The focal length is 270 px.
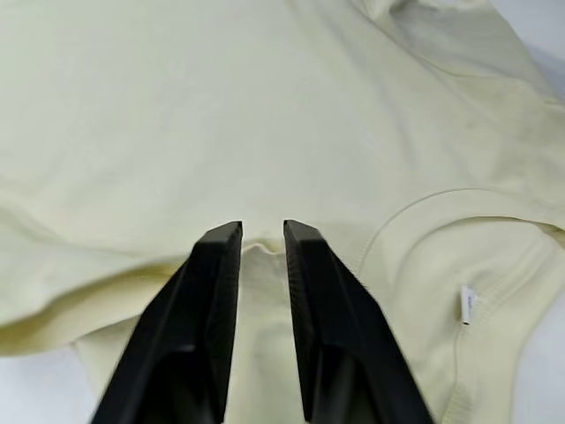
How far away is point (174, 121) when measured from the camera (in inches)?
7.11

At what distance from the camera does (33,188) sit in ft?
0.509

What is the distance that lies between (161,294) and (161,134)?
14.4 centimetres

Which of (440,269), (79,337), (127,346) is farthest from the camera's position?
(440,269)

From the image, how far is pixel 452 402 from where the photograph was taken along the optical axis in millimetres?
137

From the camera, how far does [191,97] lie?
189 millimetres

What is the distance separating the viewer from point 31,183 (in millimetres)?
156

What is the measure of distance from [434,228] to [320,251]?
12.7 cm

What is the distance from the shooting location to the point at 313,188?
169 mm

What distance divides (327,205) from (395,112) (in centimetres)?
9.9

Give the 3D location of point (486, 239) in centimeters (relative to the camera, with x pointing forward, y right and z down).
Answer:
(16.8, 12.8, 1.0)

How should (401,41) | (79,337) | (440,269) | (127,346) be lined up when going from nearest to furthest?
1. (127,346)
2. (79,337)
3. (440,269)
4. (401,41)

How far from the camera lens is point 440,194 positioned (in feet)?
0.584

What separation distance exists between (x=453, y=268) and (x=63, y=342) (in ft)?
0.657

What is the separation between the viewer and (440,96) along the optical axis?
8.36 inches

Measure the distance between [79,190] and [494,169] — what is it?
0.273 meters

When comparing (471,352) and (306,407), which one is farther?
(471,352)

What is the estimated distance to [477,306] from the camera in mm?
151

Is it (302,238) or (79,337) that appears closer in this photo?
(302,238)

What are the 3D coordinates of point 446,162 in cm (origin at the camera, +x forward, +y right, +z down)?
(19.1, 11.7, -4.4)

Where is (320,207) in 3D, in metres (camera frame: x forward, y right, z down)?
(0.163, 0.023, -0.010)

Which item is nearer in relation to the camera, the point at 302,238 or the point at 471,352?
the point at 302,238
